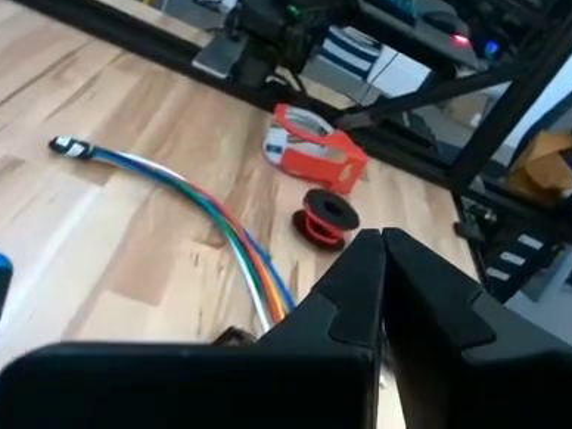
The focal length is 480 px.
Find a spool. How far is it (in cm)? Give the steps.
Location: (328, 217)
Endpoints: (311, 242), (341, 197)
Size in pixels = √((341 - 311)² + (242 - 197)²) = 54 px
Real size ≈ 6.2 cm
Depth = focal length · real size / size in pixels = 480 · 6.2 / 54 = 55.1 cm
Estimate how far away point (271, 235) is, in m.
0.504
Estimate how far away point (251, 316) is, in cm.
41.0
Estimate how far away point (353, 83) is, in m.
3.251
